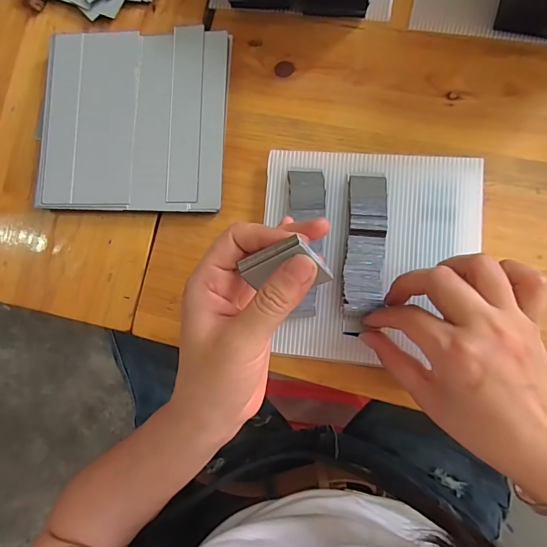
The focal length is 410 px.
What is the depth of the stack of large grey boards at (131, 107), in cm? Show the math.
Endpoints: (41, 121), (225, 121)
Physical span ≈ 16.0 cm
Span in the image = 225 - 41 = 184 px
Distance from the camera = focal length · physical span / span in the image = 410 · 16.0 / 184 = 35.7 cm
